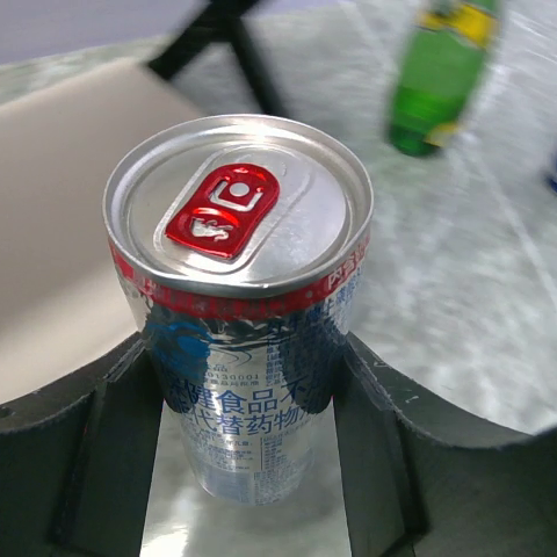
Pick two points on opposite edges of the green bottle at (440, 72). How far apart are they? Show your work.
True size ≈ 5.6 cm
Edges: (404, 59), (475, 85)
Size in the image = √((475 - 404)² + (85 - 59)²) = 76 px
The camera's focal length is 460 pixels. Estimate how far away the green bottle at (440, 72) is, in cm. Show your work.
Distance from the camera = focal length · true size / size in the image = 460 · 5.6 / 76 = 33.9 cm
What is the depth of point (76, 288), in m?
0.27
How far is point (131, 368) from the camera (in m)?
0.10
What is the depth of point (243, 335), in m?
0.09
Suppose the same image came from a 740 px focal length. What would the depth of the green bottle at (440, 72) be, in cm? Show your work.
Distance from the camera = focal length · true size / size in the image = 740 · 5.6 / 76 = 54.5 cm
